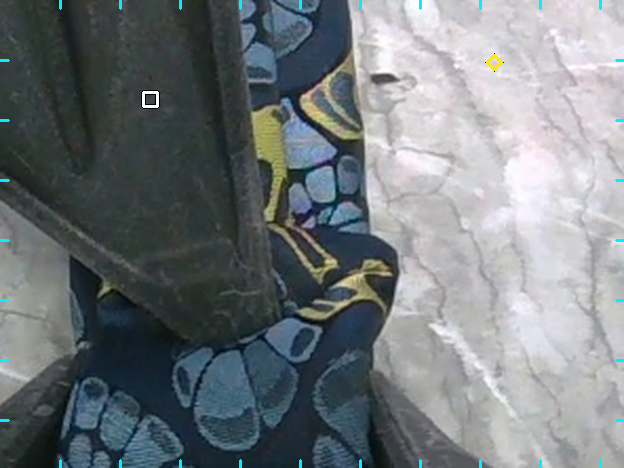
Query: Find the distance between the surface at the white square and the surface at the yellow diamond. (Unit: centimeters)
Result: 11.2 cm
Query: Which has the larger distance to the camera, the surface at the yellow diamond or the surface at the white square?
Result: the surface at the yellow diamond
